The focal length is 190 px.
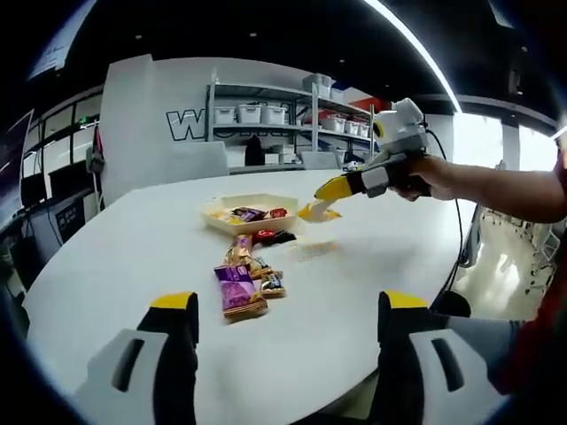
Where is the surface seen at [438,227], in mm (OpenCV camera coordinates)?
(374, 36, 350)

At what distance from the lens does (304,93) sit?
7.910 feet

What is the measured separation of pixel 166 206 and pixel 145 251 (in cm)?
30.9

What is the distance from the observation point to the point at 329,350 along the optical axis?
0.394ft

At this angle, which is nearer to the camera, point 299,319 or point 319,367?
point 319,367

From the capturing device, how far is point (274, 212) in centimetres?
39.9

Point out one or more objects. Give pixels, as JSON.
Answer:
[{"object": "tray", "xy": [217, 217]}]

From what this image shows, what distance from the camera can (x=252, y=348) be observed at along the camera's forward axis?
122 millimetres

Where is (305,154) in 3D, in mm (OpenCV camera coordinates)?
(152, -486, 1516)

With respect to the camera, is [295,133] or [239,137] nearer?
[239,137]

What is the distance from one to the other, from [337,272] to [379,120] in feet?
0.705

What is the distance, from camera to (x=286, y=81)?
2.743 metres

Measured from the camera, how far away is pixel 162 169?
2.140m

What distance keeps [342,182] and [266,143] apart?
284.2 cm

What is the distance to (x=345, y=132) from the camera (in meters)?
3.047

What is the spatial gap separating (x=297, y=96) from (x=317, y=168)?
5.710 feet

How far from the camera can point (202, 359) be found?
0.103m

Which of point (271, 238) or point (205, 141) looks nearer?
point (271, 238)
